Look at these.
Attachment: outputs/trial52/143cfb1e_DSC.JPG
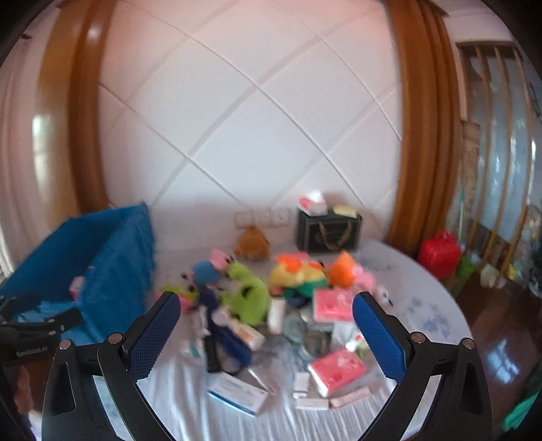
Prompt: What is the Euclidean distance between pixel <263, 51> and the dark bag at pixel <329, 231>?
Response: 84.3cm

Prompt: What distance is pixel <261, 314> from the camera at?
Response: 53.5cm

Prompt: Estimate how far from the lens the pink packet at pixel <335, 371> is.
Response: 37.5cm

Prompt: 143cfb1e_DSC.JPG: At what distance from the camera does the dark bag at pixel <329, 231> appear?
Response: 86.4cm

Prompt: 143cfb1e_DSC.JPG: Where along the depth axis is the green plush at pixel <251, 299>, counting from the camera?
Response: 52.0cm

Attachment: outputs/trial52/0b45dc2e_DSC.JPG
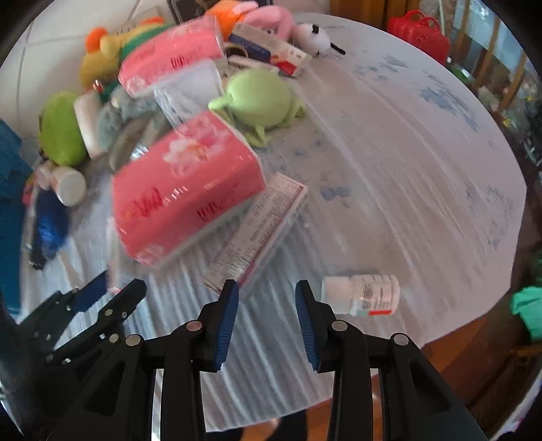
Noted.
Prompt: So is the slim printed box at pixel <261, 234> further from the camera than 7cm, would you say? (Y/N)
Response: Y

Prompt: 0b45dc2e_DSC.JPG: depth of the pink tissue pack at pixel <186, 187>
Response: 12.2cm

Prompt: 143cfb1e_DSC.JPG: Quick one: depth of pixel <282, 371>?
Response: 43.2cm

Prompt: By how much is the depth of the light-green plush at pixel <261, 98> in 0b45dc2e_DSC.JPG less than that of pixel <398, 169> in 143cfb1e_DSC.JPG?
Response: 82.1cm

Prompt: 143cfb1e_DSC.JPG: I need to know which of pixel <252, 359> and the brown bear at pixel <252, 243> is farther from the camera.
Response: the brown bear at pixel <252, 243>

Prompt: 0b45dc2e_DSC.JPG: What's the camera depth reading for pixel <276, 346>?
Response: 13.0cm

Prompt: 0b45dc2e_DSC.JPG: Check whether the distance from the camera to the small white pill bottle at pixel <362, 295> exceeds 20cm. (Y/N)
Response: N

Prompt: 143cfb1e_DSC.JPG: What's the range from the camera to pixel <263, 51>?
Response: 64.1cm

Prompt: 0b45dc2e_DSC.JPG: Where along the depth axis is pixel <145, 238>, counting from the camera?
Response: 11.9cm

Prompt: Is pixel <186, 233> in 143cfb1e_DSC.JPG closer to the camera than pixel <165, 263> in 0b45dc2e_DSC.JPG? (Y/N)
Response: N

